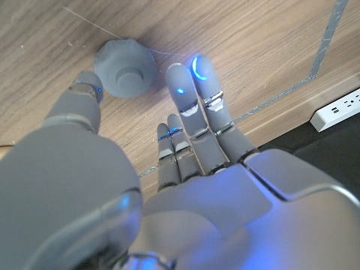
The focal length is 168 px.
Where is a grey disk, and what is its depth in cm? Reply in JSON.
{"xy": [126, 69], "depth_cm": 15.6}
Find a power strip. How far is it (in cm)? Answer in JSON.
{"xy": [346, 107], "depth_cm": 46.4}
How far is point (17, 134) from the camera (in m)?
0.197
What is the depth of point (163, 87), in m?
0.218
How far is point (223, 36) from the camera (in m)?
0.189
